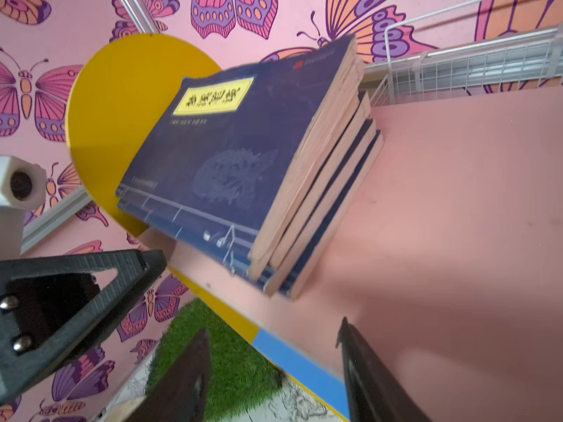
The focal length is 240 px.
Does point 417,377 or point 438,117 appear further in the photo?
point 438,117

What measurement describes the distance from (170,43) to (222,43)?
263 mm

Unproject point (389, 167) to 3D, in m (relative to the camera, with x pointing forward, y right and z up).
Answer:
(0.161, 0.072, 0.028)

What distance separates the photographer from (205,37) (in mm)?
467

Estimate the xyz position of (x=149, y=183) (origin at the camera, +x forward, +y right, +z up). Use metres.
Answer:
(0.183, -0.104, 0.020)

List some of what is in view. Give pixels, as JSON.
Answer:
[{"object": "wire rail", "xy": [491, 62]}]

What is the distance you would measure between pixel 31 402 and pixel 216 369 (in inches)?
16.55

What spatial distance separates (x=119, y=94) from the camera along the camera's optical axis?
0.681 ft

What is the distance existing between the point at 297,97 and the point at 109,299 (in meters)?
0.153

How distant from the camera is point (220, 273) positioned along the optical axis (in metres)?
0.158

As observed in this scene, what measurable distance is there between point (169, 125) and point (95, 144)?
6.4 cm

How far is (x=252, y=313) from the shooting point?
0.132m

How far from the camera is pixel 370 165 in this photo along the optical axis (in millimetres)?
166

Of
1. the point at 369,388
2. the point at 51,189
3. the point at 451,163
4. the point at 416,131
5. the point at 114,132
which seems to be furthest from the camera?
the point at 51,189

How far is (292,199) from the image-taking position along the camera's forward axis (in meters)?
0.115

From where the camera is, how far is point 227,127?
0.157 m

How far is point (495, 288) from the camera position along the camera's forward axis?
0.319ft

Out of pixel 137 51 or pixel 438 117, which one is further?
pixel 137 51
